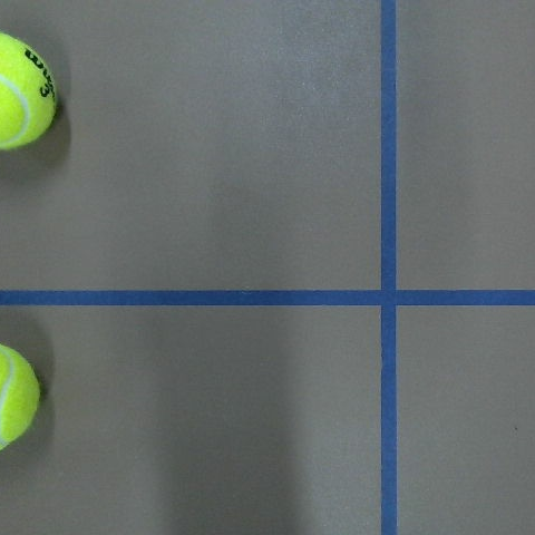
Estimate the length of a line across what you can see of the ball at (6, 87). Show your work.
Physical size ~ 6.6 cm
Opposite edges: (6, 35), (6, 148)
Size in the image = 148 - 35 = 113 px
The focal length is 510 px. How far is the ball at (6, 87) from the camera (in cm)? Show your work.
Distance from the camera = focal length * physical size / size in the image = 510 * 6.6 / 113 = 29.8 cm
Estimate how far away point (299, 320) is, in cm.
34.3
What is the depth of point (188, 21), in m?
0.351
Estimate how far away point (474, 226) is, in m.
0.341
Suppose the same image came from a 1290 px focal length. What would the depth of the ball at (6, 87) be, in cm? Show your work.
Distance from the camera = focal length * physical size / size in the image = 1290 * 6.6 / 113 = 75.3 cm
